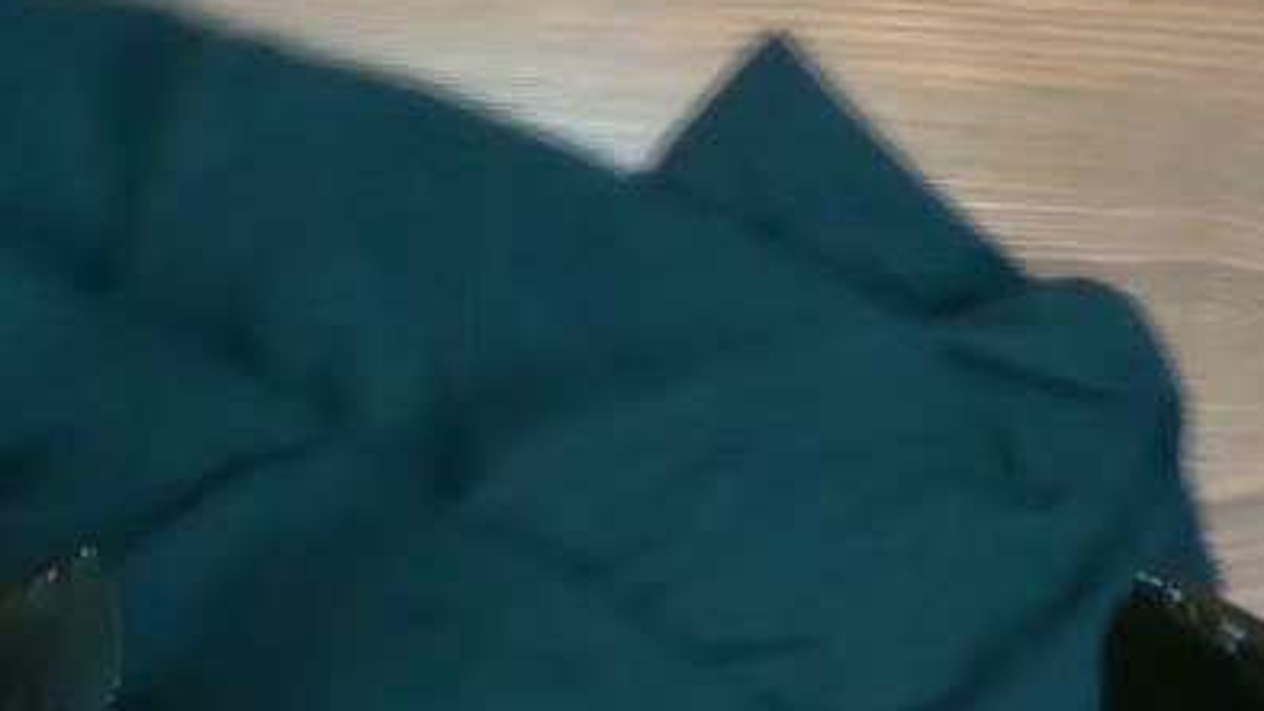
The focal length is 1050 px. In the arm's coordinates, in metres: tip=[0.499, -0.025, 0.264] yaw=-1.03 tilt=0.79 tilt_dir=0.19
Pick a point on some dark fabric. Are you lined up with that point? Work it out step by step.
Dark fabric: at (625, 493)
Going straight down, the gripper lands at: (343, 551)
Offset right in the picture ≈ 0.096 m
Offset up in the picture ≈ 0.020 m
Picture right, in the arm's axes = (cos(yaw), sin(yaw)) = (cos(-1.03), sin(-1.03)) = (0.515, -0.857)
Picture up, in the arm's axes = (-sin(yaw), cos(yaw)) = (0.857, 0.515)
Move = offset right · picture right + offset up · picture up = 0.096 · (0.515, -0.857) + 0.020 · (0.857, 0.515) = (0.067, -0.072) m
Goal = tip + move = (0.499, -0.025) + (0.067, -0.072) = (0.566, -0.097) m
Length of the move = √(0.067² + (-0.072)²) = 0.098 m
Lined up (within 0.02 m)? 0.098 ≥ 0.02, so no
